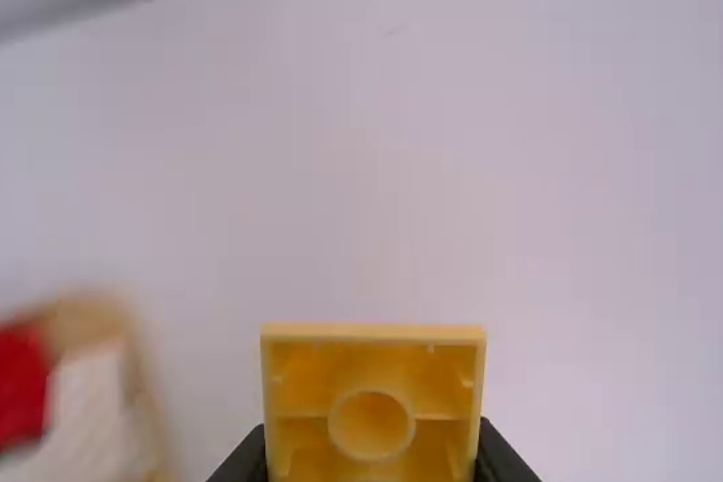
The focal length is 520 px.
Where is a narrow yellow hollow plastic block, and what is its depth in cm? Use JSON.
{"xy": [372, 406], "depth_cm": 8.1}
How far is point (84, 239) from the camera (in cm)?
28.8
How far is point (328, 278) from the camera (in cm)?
28.1
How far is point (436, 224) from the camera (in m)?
0.290
